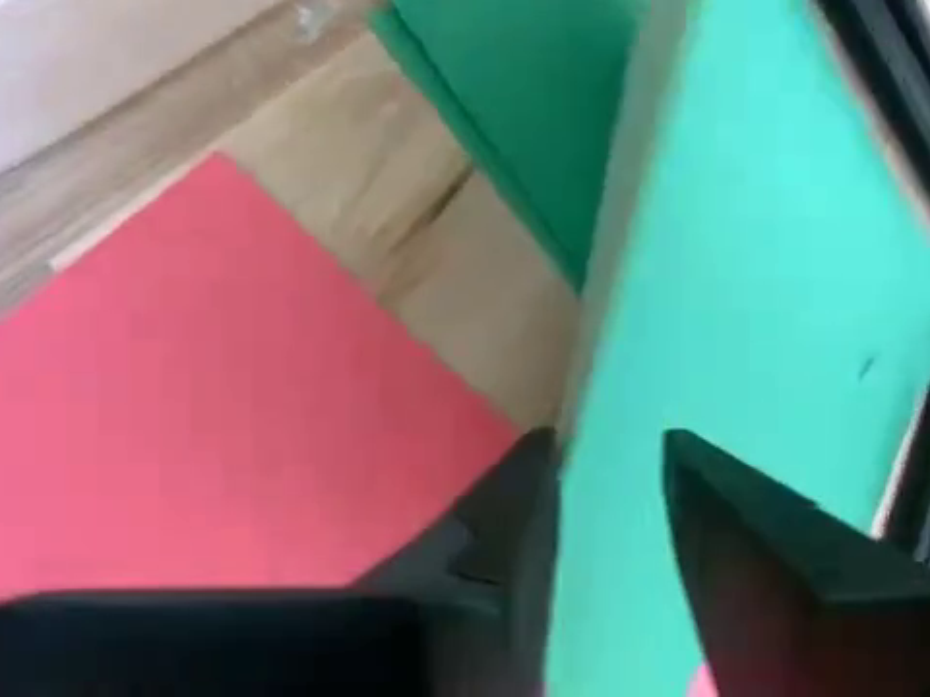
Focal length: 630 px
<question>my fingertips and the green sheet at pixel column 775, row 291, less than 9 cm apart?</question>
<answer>no</answer>
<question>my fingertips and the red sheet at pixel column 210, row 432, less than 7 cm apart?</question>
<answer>no</answer>
